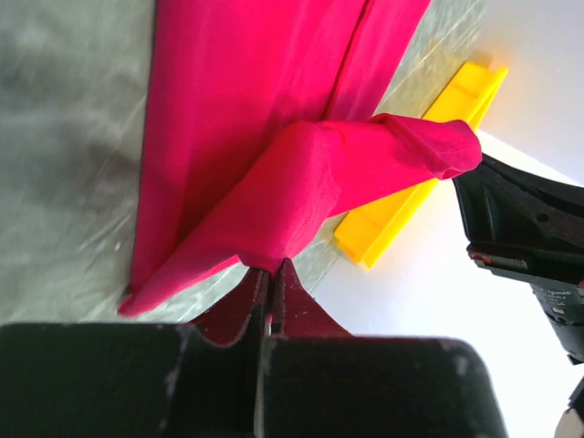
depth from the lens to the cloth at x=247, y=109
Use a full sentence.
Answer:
The camera is separated from the cloth at x=247, y=109 by 0.197 m.
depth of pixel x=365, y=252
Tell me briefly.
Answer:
The camera is separated from pixel x=365, y=252 by 0.531 m.
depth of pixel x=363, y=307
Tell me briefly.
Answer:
The camera is separated from pixel x=363, y=307 by 0.745 m.
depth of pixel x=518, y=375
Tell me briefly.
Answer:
The camera is separated from pixel x=518, y=375 by 0.644 m.
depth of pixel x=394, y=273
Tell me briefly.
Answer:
The camera is separated from pixel x=394, y=273 by 0.742 m.
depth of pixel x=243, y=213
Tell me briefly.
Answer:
The camera is separated from pixel x=243, y=213 by 0.166 m.
